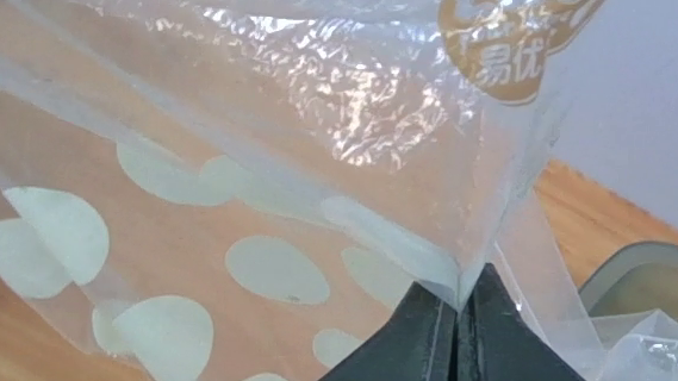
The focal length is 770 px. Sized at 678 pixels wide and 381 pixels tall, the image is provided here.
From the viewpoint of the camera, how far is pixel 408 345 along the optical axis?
0.334 ft

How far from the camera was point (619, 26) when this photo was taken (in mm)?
586

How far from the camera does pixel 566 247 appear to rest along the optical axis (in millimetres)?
621

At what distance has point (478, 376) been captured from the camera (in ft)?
0.30

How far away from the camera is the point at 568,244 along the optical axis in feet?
2.05

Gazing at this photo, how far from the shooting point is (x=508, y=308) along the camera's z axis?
11.8 cm
